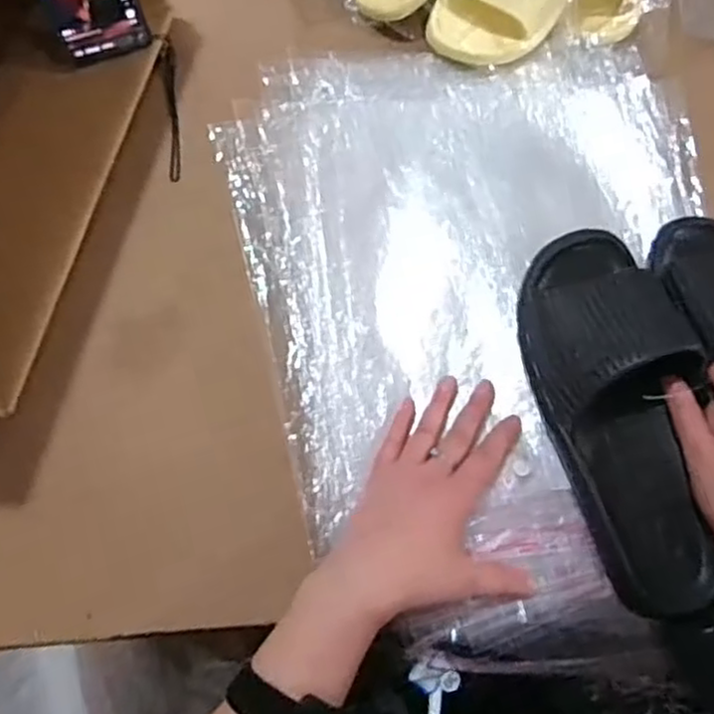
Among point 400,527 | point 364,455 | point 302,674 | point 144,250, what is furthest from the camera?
point 144,250

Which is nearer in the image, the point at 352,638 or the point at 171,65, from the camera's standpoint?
the point at 352,638

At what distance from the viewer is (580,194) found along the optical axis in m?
0.592

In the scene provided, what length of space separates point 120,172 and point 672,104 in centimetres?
49.5

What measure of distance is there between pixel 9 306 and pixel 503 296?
1.248ft

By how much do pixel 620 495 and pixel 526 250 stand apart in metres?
0.205

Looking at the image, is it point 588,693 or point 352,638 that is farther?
point 588,693

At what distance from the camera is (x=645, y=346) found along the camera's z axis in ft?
1.584

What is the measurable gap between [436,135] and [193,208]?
0.217 metres

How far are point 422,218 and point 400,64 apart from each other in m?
0.170

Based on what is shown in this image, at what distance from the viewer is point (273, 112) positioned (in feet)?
1.922

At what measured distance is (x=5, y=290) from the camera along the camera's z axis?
56.2cm

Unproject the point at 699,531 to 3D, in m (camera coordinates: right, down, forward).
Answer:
(0.241, 0.122, 0.489)

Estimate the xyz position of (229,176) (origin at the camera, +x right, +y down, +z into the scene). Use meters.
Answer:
(-0.100, -0.143, 0.560)

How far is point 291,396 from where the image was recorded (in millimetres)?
531

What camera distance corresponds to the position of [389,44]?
65.9cm

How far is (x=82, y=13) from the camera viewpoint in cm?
60.1

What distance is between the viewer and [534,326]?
1.732 feet

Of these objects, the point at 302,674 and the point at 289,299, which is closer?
the point at 302,674

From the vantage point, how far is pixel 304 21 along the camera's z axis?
0.672 meters

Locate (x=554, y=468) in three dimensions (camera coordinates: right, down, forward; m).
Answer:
(0.145, 0.081, 0.514)

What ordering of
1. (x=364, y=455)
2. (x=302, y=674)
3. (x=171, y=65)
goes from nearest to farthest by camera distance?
(x=302, y=674) < (x=364, y=455) < (x=171, y=65)

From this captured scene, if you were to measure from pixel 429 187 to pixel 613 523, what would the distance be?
301 mm
